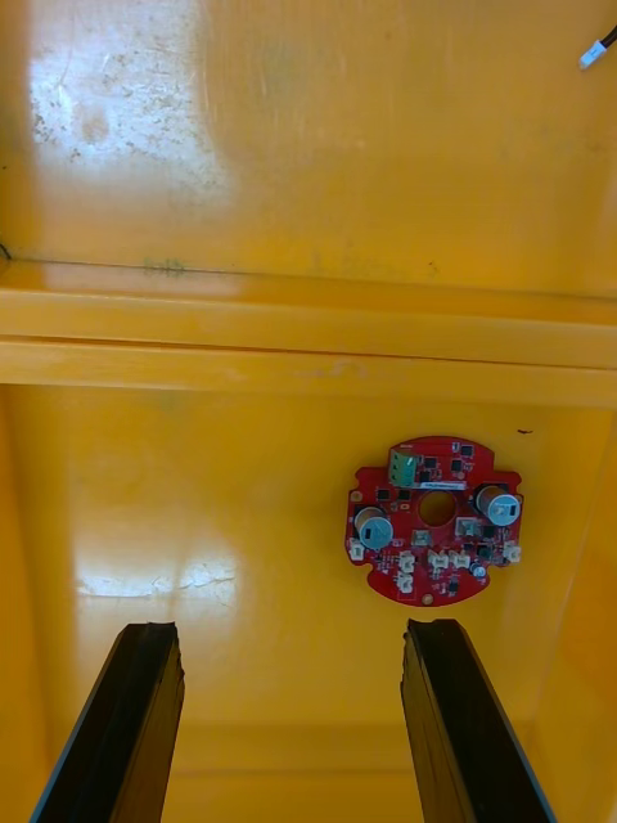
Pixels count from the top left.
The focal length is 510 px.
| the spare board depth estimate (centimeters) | 26.1 |
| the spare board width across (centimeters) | 9.0 |
